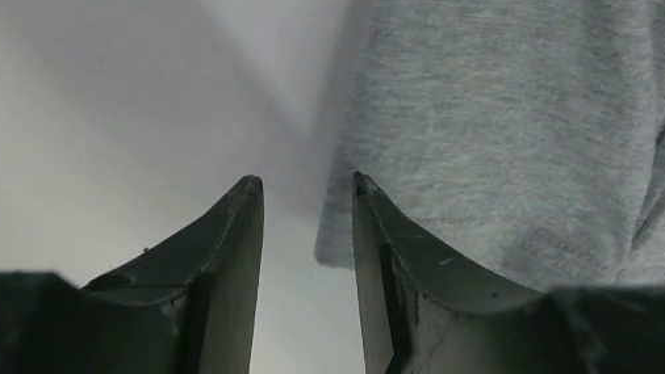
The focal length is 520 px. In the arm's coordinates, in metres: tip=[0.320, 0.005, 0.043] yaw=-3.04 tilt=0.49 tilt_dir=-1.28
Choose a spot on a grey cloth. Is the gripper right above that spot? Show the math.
Grey cloth: at (534, 103)
Where the gripper would land: (315, 148)
Error right in the image ≈ 0.067 m
Error up in the image ≈ 0.021 m
Image right, in the arm's axes = (cos(yaw), sin(yaw)) = (cos(-3.04), sin(-3.04)) = (-0.995, -0.101)
Image up, in the arm's axes = (-sin(yaw), cos(yaw)) = (0.101, -0.995)
Move = error right × image right + error up × image up = 0.067 × (-0.995, -0.101) + 0.021 × (0.101, -0.995) = (-0.065, -0.028) m
Target = tip + move = (0.320, 0.005) + (-0.065, -0.028) = (0.255, -0.023) m
Length of the move = √((-0.065)² + (-0.028)²) = 0.071 m
Lined up (within 0.02 m)? 0.071 ≥ 0.02, so no
